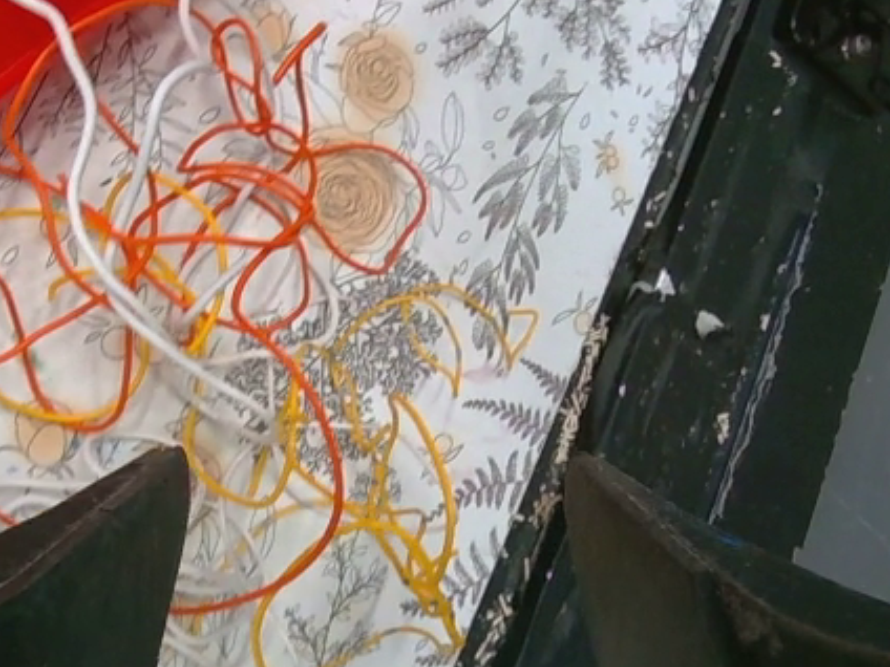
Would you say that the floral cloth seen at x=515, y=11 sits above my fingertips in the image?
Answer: Yes.
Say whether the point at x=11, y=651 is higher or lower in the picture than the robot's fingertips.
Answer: In the picture, the point at x=11, y=651 appears lower than the robot's fingertips.
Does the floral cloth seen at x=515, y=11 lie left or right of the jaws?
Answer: Easy: right.
